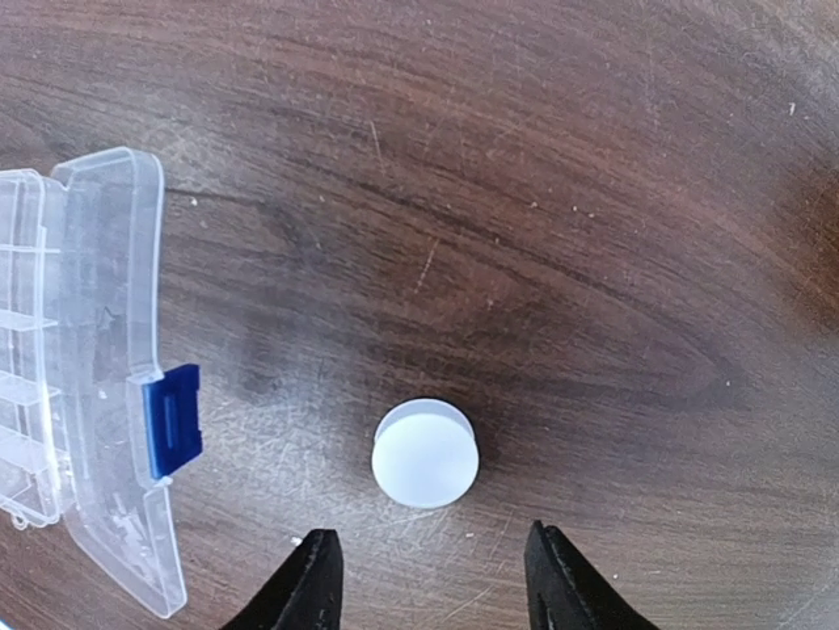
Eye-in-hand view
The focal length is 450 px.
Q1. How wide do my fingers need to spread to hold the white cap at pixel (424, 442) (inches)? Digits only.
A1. 1.1

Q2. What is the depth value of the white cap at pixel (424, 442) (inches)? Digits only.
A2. 4.4

